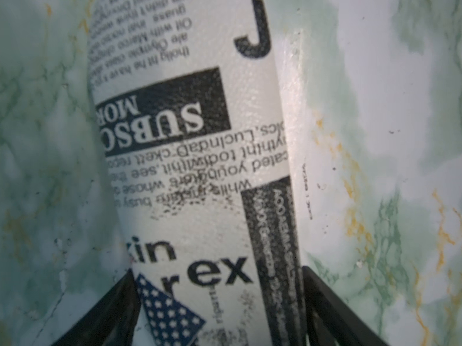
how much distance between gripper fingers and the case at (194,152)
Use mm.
64
